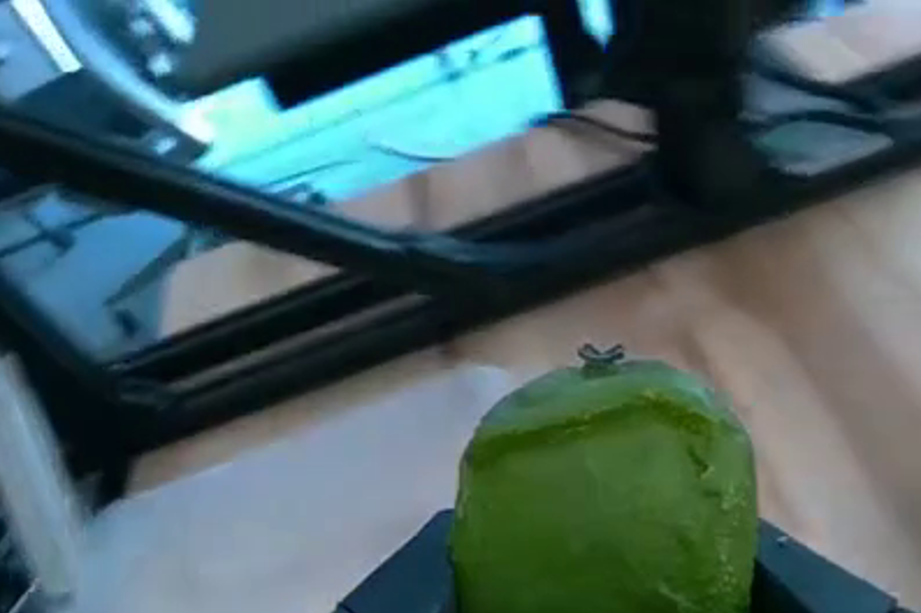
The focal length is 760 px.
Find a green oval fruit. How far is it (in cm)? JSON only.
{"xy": [604, 532], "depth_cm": 8.1}
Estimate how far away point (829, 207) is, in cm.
40.2
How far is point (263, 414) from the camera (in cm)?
41.9
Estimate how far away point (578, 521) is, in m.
0.082
